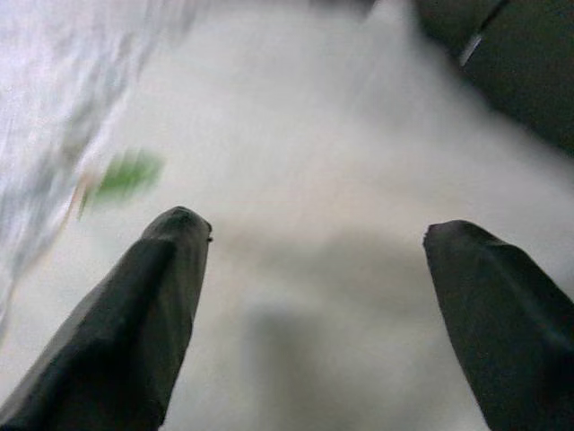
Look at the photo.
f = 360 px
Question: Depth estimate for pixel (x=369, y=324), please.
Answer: 12.6 centimeters

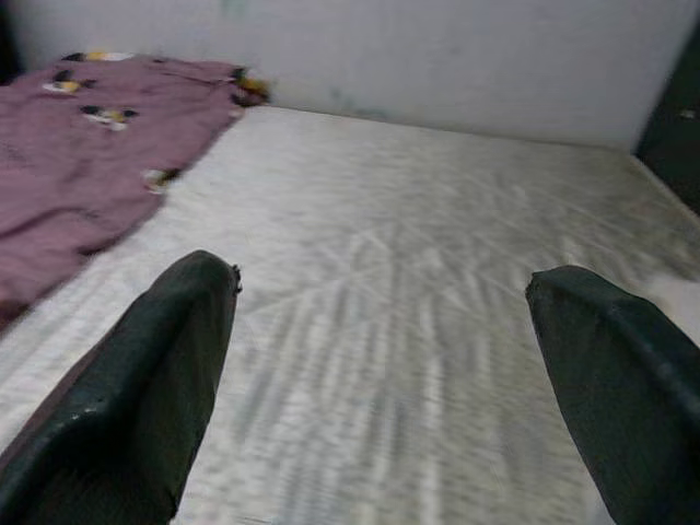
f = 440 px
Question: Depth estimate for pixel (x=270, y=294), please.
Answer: 65.1 centimeters

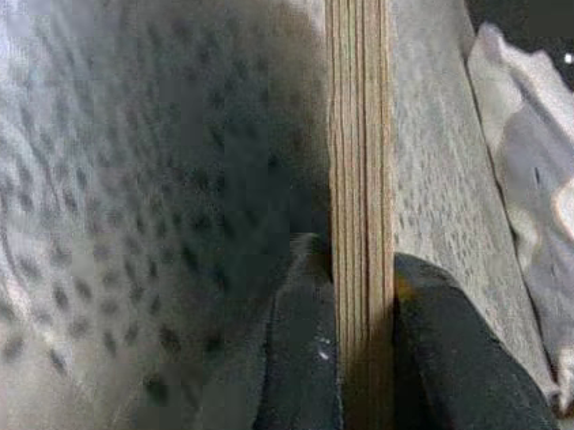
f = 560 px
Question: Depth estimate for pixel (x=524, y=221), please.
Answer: 82.3 centimeters

